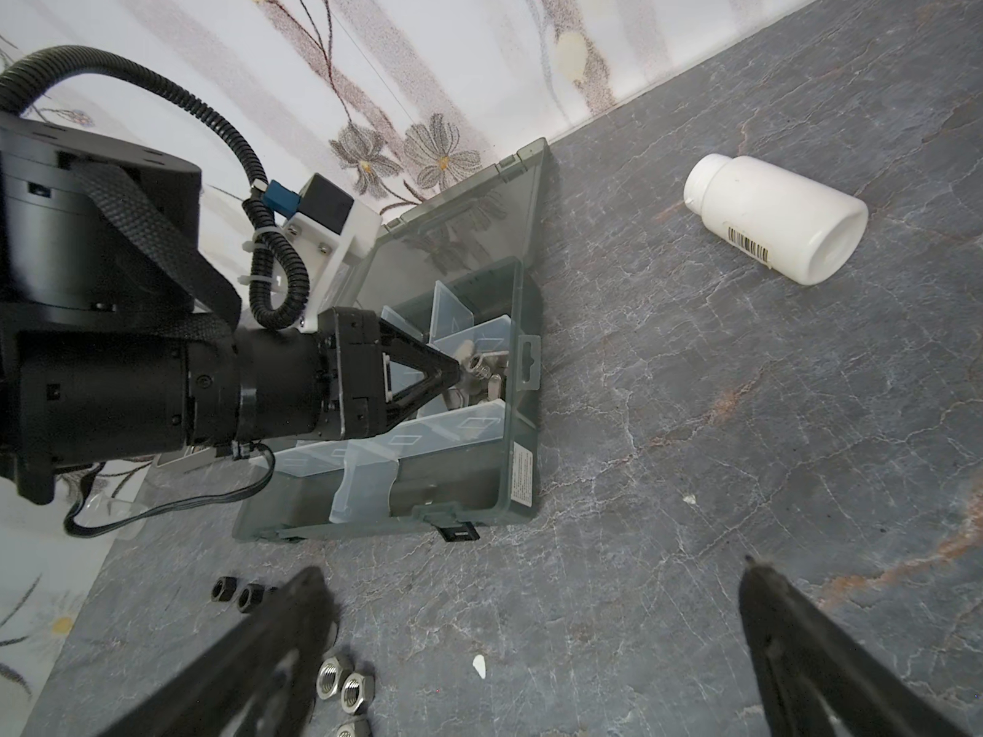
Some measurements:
jaw tip to the silver nut seen at (360, 684) distance - 277 mm
vertical aim offset for the white bottle seen at (791, 221), gripper frame - Up: 47 mm
the barcode seen at (741, 241) in-plane fingertip correction - Right: 135 mm and up: 31 mm
fingertip plane to the white bottle seen at (791, 221) - 183 mm
the white bottle seen at (791, 221) L/R of the fingertips - Right
fingertips to the sticker seen at (524, 459) - 191 mm
end effector to the barcode seen at (741, 241) axial - 209 mm
